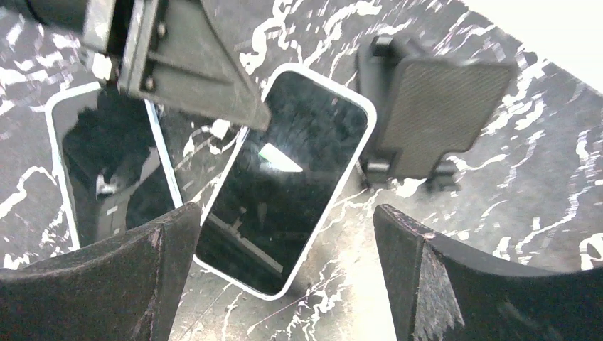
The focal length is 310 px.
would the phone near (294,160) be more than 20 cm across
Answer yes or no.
No
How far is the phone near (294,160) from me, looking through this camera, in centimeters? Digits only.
21.0
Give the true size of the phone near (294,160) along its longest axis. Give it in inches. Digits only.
6.0
